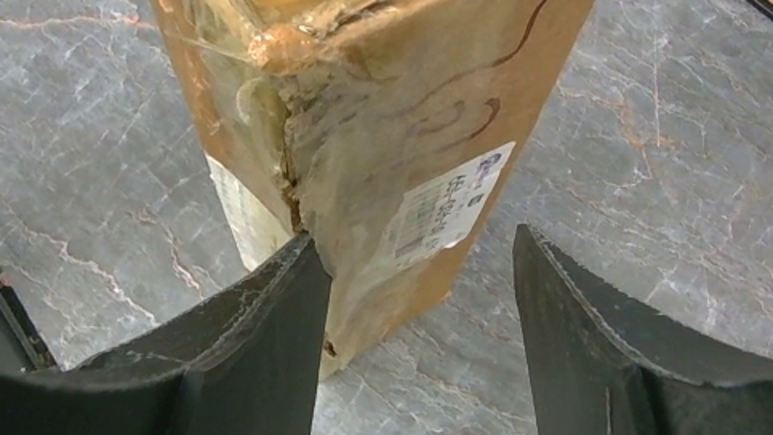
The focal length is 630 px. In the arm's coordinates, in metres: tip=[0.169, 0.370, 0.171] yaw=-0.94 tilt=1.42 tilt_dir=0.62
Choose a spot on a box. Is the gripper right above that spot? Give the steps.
Box: at (367, 63)
Where the gripper would land: (400, 381)
Gap right in the image: about -0.012 m
Gap up in the image: about 0.000 m
Image right, in the arm's axes = (cos(yaw), sin(yaw)) = (cos(-0.94), sin(-0.94)) = (0.590, -0.808)
Image up, in the arm's axes = (-sin(yaw), cos(yaw)) = (0.808, 0.590)
Move = gap right * image right + gap up * image up = -0.012 * (0.590, -0.808) + 0.000 * (0.808, 0.590) = (-0.007, 0.010) m
Goal = tip + move = (0.169, 0.370) + (-0.007, 0.010) = (0.162, 0.380) m
Distance to move = sqrt((-0.007)^2 + 0.010^2) = 0.012 m
Lined up (within 0.02 m)? 0.012 < 0.02, so yes
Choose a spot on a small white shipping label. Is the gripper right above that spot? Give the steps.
Small white shipping label: at (439, 213)
Where the gripper would land: (400, 381)
Gap right in the image: about 0.007 m
Gap up in the image: about 0.020 m
Image right, in the arm's axes = (cos(yaw), sin(yaw)) = (cos(-0.94), sin(-0.94)) = (0.590, -0.808)
Image up, in the arm's axes = (-sin(yaw), cos(yaw)) = (0.808, 0.590)
Move = gap right * image right + gap up * image up = 0.007 * (0.590, -0.808) + 0.020 * (0.808, 0.590) = (0.020, 0.006) m
Goal = tip + move = (0.169, 0.370) + (0.020, 0.006) = (0.189, 0.376) m
Distance to move = sqrt(0.020^2 + 0.006^2) = 0.021 m
Lined up (within 0.02 m)? 0.021 >= 0.02, so no
